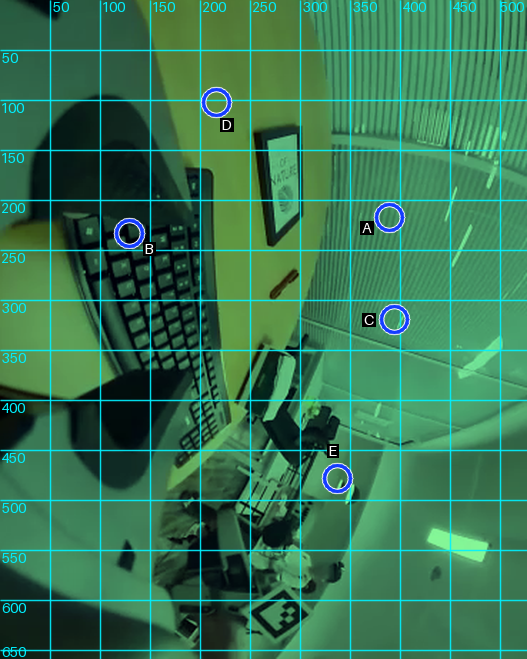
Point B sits 153 millimetres from the camera.
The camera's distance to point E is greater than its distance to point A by 3169 millimetres.
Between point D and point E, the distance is 5078 millimetres.
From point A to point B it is 801 millimetres.
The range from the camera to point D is 165 millimetres.
